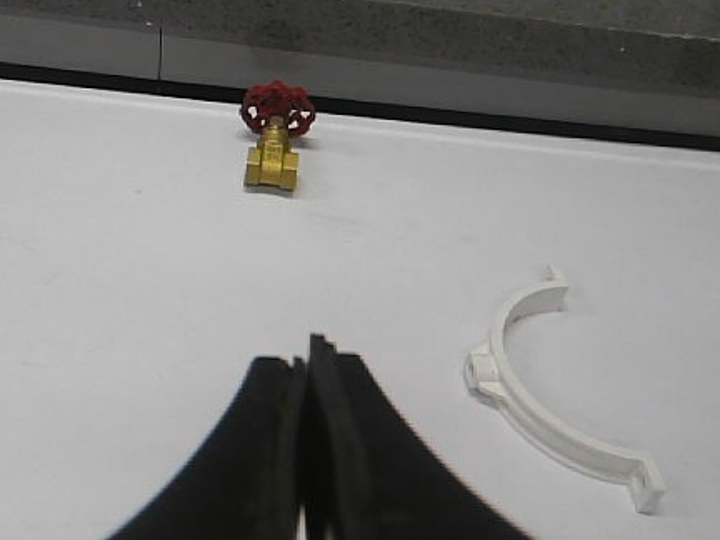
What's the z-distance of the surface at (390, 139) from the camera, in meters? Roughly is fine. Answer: That's 0.60 m.
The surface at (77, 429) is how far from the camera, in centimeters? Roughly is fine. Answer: 38 cm, roughly.
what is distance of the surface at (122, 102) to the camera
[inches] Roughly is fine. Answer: Its depth is about 23 in.
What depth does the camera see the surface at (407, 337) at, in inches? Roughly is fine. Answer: Approximately 18 in.
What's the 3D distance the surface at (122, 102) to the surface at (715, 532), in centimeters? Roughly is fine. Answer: About 45 cm apart.
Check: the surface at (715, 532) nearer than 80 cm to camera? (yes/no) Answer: yes
